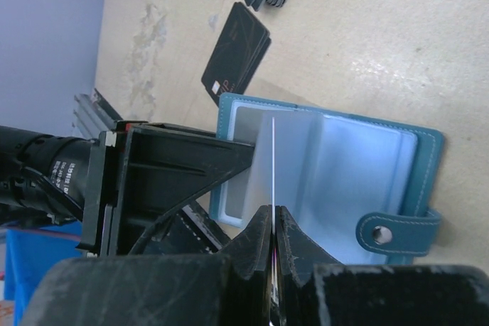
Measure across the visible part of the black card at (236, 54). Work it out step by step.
Real span ~ 8.6 cm
Endpoints: (215, 101), (254, 17)
Span in pixels = sqrt((254 - 215)**2 + (101 - 17)**2) = 93 px
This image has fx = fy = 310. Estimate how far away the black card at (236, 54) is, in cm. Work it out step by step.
Distance = focal length * real span / span in pixels = 310 * 8.6 / 93 = 28.7 cm
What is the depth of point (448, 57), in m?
0.161
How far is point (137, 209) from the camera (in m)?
0.202
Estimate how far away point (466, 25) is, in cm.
15.4
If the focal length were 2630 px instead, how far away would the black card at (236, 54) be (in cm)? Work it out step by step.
Distance = focal length * real span / span in pixels = 2630 * 8.6 / 93 = 243.2 cm
